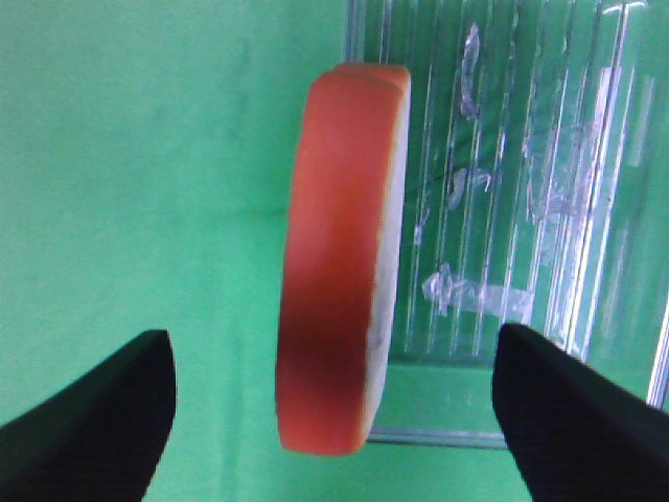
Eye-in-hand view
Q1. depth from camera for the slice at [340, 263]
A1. 10.4 cm

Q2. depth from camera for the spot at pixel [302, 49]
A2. 22.5 cm

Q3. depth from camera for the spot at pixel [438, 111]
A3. 23.0 cm

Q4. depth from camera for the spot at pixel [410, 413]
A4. 26.3 cm

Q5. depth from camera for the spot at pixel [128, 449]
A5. 9.6 cm

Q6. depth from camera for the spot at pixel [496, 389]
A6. 11.9 cm

